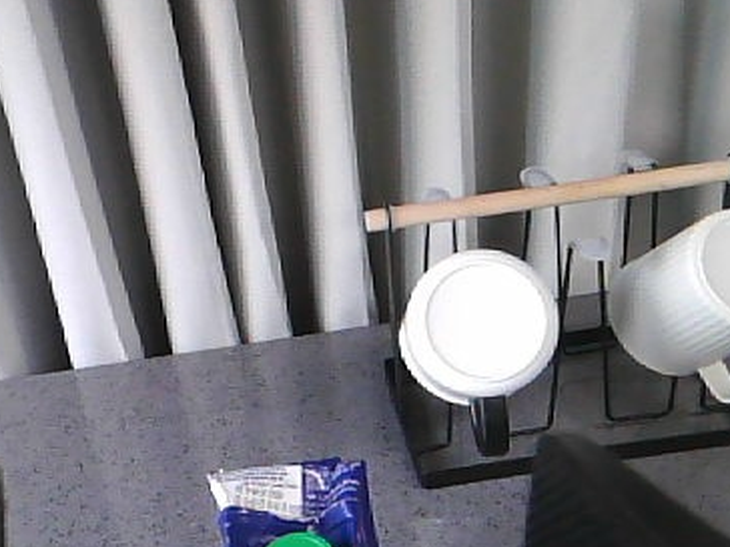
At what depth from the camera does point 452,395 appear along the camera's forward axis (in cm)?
61.5

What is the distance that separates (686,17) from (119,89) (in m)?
0.429

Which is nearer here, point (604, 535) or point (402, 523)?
point (604, 535)

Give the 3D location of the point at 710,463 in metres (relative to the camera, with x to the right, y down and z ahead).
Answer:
(0.225, 0.124, 0.667)

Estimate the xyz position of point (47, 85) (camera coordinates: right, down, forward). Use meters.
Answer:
(-0.220, -0.131, 0.667)

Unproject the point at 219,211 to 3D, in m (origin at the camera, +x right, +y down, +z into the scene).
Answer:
(-0.113, -0.048, 0.756)

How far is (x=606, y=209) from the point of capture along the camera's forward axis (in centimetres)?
72.6

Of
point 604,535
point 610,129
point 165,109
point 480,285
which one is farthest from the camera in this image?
point 610,129

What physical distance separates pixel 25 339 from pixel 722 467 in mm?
536

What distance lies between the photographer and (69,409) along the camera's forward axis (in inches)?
29.71

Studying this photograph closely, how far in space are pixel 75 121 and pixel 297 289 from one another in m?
0.233

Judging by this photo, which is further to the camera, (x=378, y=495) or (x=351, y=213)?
(x=351, y=213)

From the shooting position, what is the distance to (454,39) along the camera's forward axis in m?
0.689

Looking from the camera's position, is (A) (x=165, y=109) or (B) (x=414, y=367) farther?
(A) (x=165, y=109)

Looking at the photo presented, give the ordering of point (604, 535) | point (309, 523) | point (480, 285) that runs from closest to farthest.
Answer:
1. point (604, 535)
2. point (309, 523)
3. point (480, 285)

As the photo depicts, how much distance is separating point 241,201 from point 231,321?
0.118m

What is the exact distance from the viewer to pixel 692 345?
2.025 ft

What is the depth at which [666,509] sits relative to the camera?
9.6 cm

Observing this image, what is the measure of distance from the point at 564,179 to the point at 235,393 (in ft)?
1.004

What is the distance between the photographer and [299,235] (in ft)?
2.614

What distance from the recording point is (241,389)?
764 mm

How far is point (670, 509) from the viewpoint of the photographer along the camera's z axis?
96 millimetres

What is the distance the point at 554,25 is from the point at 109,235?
0.368 metres
